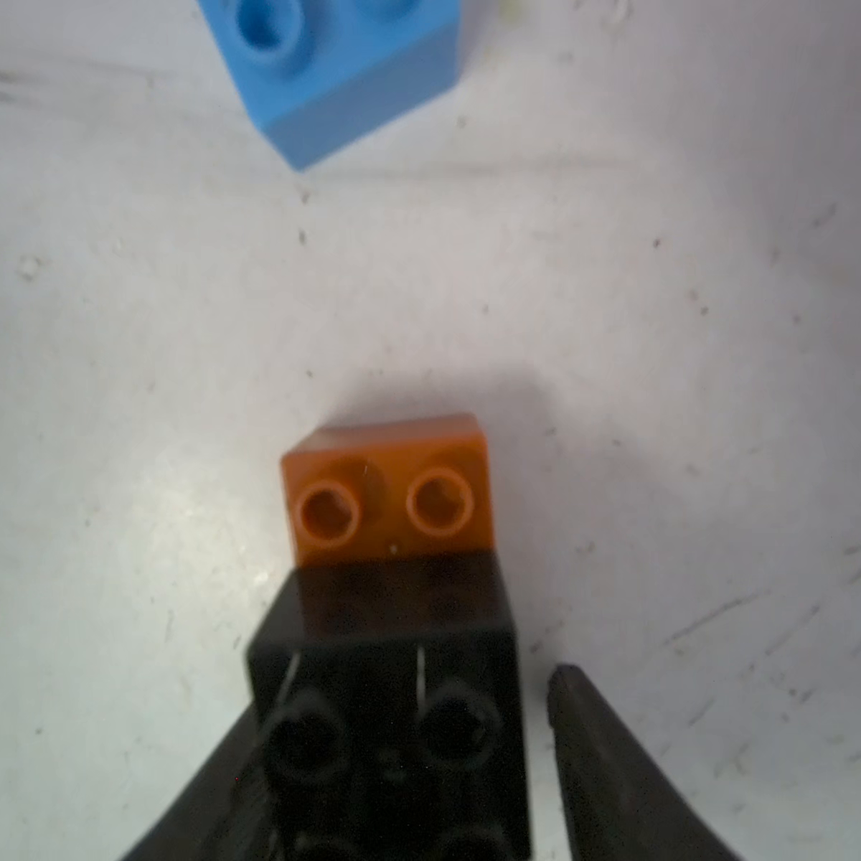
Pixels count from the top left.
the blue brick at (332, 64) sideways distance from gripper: 1.3 cm left
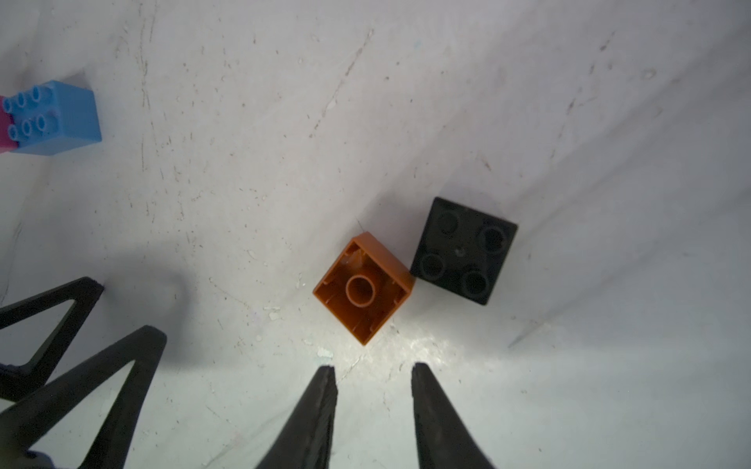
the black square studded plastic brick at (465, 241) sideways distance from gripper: 3.5 cm right
